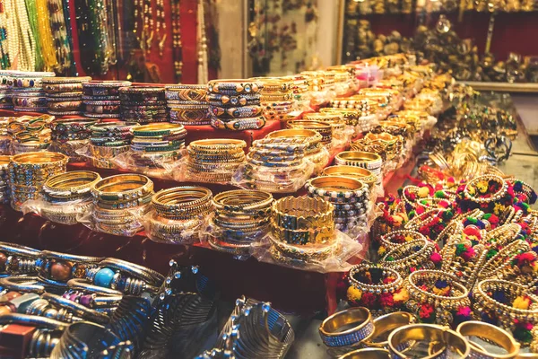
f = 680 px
[request] What gripper opening do I need for the bangle set @ [283, 160]?
(a) 0.023 metres
(b) 0.071 metres
(c) 0.040 metres
[reply] b
[request] How far is the bangle @ [125, 276] from where the picture was taken?
(a) 1.599 metres
(b) 0.447 metres
(c) 1.046 metres
(d) 0.684 metres
[reply] d
[request] Sanity check: how long is the gold bangle @ [122, 188] really?
(a) 0.071 metres
(b) 0.045 metres
(c) 0.114 metres
[reply] a
[request] What distance separates the bangle set @ [283, 160] from the camera?
(a) 0.769 metres
(b) 0.512 metres
[reply] a
